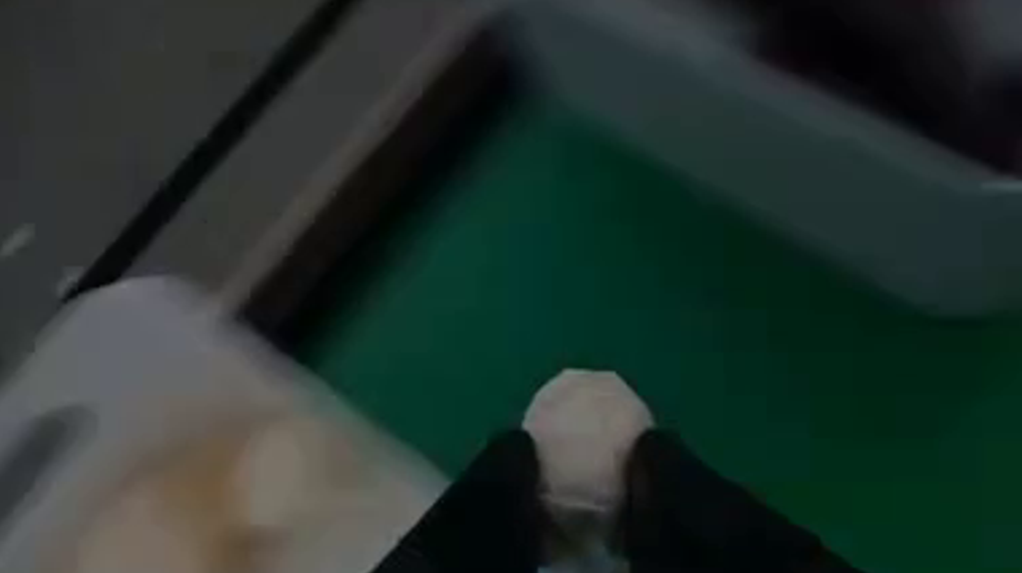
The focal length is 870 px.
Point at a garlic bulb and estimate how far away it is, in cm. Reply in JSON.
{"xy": [587, 434], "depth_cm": 10.3}
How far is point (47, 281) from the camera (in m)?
1.50
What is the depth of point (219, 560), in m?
0.25
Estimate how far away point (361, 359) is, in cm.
29.0
